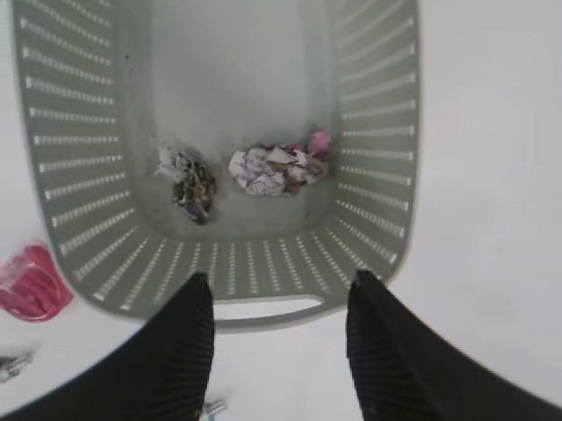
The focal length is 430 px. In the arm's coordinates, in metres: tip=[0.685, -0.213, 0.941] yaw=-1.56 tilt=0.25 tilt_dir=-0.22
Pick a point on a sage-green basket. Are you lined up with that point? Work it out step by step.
Sage-green basket: pixel (219, 263)
Spot straight below the gripper: (260, 194)
Gap right in the picture ≈ -0.024 m
Gap up in the picture ≈ -0.034 m
Picture right, in the arm's axes = (cos(yaw), sin(yaw)) = (cos(-1.56), sin(-1.56)) = (0.011, -1.000)
Picture up, in the arm's axes = (-sin(yaw), cos(yaw)) = (1.000, 0.011)
Move = gap right · picture right + gap up · picture up = -0.024 · (0.011, -1.000) + (-0.034) · (1.000, 0.011) = (-0.034, 0.024) m
Goal = tip + move = (0.685, -0.213) + (-0.034, 0.024) = (0.651, -0.189) m
Distance to move = √((-0.034)² + 0.024²) = 0.042 m
Lined up (within 0.02 m)? 0.042 ≥ 0.02, so no
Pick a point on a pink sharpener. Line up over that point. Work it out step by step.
Pink sharpener: pixel (320, 142)
Spot straight below the gripper: (260, 194)
Gap right in the picture ≈ 0.034 m
Gap up in the picture ≈ 0.031 m
Picture right, in the arm's axes = (cos(yaw), sin(yaw)) = (cos(-1.56), sin(-1.56)) = (0.011, -1.000)
Picture up, in the arm's axes = (-sin(yaw), cos(yaw)) = (1.000, 0.011)
Move = gap right · picture right + gap up · picture up = 0.034 · (0.011, -1.000) + 0.031 · (1.000, 0.011) = (0.031, -0.034) m
Goal = tip + move = (0.685, -0.213) + (0.031, -0.034) = (0.716, -0.247) m
Distance to move = √(0.031² + (-0.034)²) = 0.046 m
Already lined up (within 0.02 m)? 0.046 ≥ 0.02, so no
